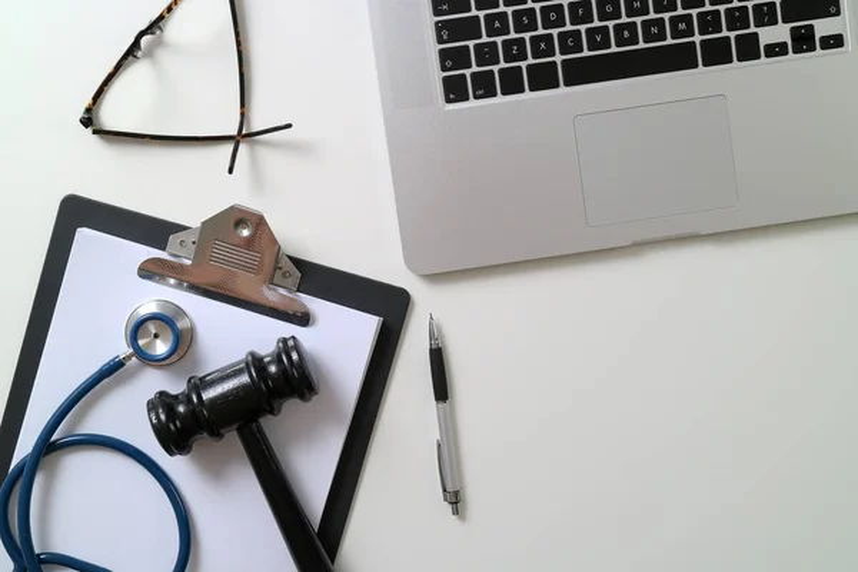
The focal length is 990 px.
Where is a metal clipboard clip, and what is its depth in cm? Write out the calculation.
Location: (232, 263)
Opposite edges: (143, 260), (299, 282)
Span in the image = √((299 − 143)² + (282 − 260)²) = 158 px
True span ≈ 10.8 cm
Distance = focal length × true span / span in the image = 990 × 10.8 / 158 = 67.7 cm
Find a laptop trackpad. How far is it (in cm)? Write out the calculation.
Location: (657, 160)
Opposite edges: (581, 173), (731, 149)
Span in the image = √((731 − 581)² + (173 − 149)²) = 152 px
True span ≈ 10.4 cm
Distance = focal length × true span / span in the image = 990 × 10.4 / 152 = 67.7 cm
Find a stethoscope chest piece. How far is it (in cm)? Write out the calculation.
Location: (159, 332)
Opposite edges: (126, 325), (190, 339)
Span in the image = √((190 − 126)² + (339 − 325)²) = 66 px
True span ≈ 4.5 cm
Distance = focal length × true span / span in the image = 990 × 4.5 / 66 = 67.5 cm
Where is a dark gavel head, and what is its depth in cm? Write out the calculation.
Location: (230, 396)
Opposite edges: (153, 431), (306, 363)
Span in the image = √((306 − 153)² + (431 − 363)²) = 167 px
True span ≈ 10.9 cm
Distance = focal length × true span / span in the image = 990 × 10.9 / 167 = 64.6 cm
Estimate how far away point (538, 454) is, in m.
0.697
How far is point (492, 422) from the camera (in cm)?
69.6
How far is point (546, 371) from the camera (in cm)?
69.9
